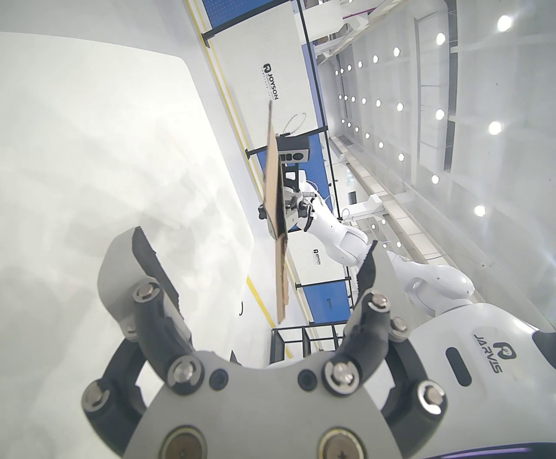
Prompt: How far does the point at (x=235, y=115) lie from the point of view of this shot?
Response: 110.5 inches

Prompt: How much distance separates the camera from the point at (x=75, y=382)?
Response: 6.9 inches

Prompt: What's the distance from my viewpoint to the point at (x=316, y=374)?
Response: 2.2 inches

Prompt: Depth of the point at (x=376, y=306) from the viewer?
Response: 3.1 inches

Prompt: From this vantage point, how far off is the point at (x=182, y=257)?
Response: 14.6 inches

